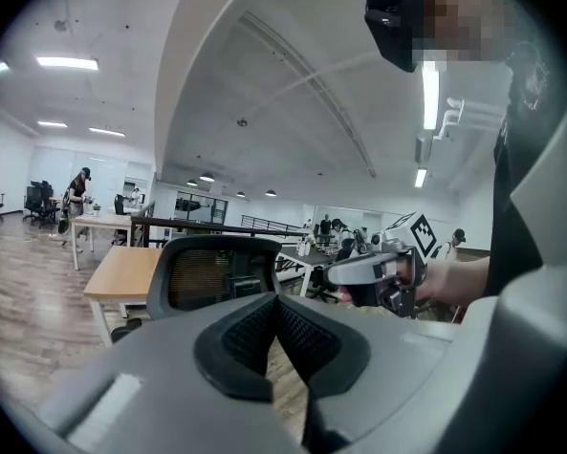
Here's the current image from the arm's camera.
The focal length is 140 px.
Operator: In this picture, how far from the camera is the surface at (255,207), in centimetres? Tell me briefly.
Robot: That's 635 cm.
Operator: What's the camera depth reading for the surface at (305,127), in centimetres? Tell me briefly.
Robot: Somewhere near 311 cm.
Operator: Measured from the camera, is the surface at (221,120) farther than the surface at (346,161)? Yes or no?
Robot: no
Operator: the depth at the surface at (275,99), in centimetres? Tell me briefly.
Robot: Looks like 228 cm.
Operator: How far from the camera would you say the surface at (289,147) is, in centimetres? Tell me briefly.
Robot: 417 cm from the camera.
